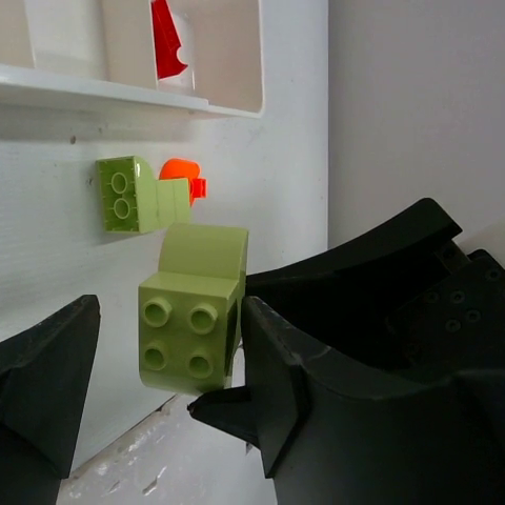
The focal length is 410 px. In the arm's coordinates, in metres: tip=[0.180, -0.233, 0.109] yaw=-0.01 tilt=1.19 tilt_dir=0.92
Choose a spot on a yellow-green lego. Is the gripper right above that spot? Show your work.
Yellow-green lego: pixel (190, 300)
Spot straight below the gripper: (175, 303)
Offset right in the image ~ -0.006 m (measured in the arm's xy plane; from this camera angle, the point appears right of the landing spot)
Offset up in the image ~ 0.003 m
Image right, in the arm's axes = (cos(yaw), sin(yaw)) = (cos(-0.01), sin(-0.01)) = (1.000, -0.010)
Image up, in the arm's axes = (-sin(yaw), cos(yaw)) = (0.010, 1.000)
Move = offset right * image right + offset up * image up = -0.006 * (1.000, -0.010) + 0.003 * (0.010, 1.000) = (-0.006, 0.003) m
Target = tip + move = (0.180, -0.233) + (-0.006, 0.003) = (0.174, -0.230) m
Length of the move = sqrt((-0.006)**2 + 0.003**2) = 0.007 m
Lined up (within 0.02 m)? 0.007 < 0.02, so yes
